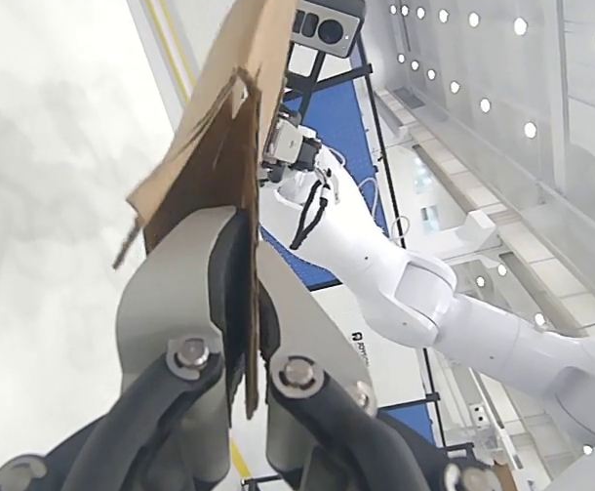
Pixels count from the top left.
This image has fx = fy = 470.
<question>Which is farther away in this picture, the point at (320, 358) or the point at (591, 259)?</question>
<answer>the point at (591, 259)</answer>
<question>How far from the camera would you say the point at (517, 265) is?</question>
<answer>approx. 5.82 m</answer>
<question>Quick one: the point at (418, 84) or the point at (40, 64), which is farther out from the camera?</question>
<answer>the point at (418, 84)</answer>
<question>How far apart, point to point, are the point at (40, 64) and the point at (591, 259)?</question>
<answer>approx. 5.74 m</answer>
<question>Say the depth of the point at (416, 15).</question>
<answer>approx. 6.47 m</answer>
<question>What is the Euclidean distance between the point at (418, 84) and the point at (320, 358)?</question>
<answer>approx. 7.28 m</answer>
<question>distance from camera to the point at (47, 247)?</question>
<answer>approx. 0.33 m</answer>
